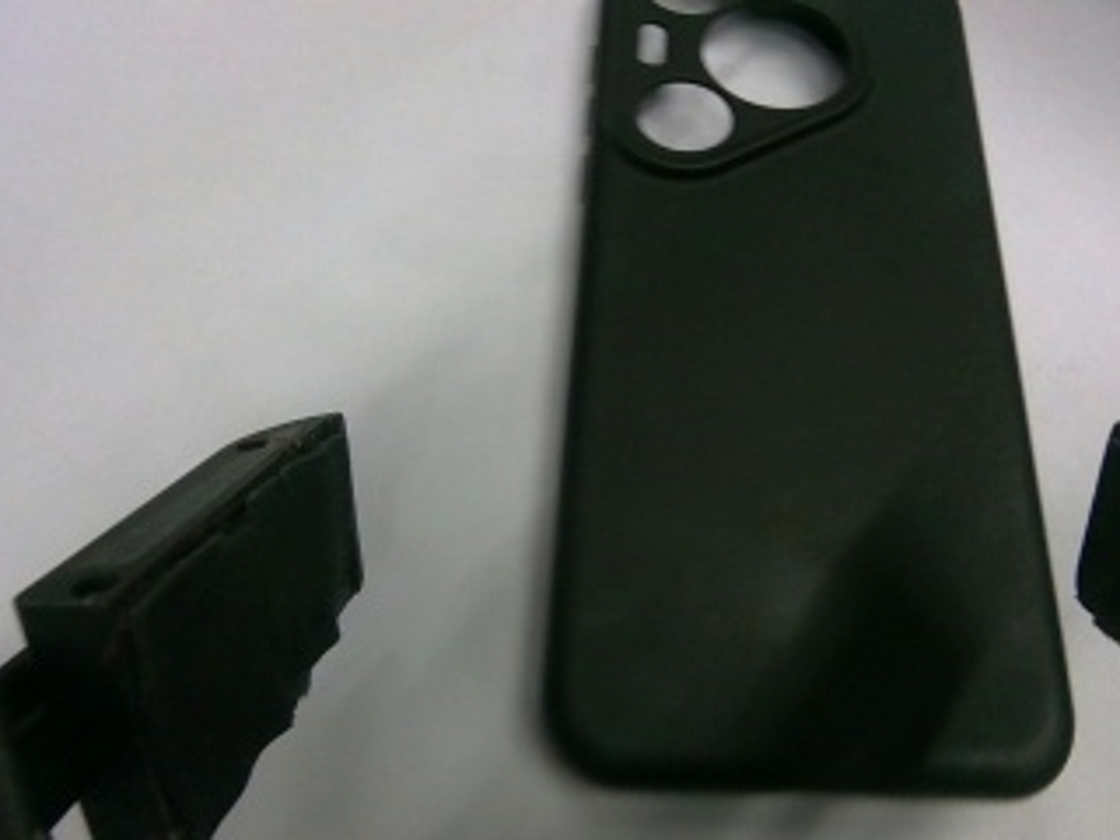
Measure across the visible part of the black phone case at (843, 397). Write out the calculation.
Actual span ≈ 7.5 cm
Edges: (572, 397), (1020, 397)
Span in pixels = 1020 - 572 = 448 px
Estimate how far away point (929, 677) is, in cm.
11.0
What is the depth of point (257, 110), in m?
0.15
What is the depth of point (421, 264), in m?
0.14
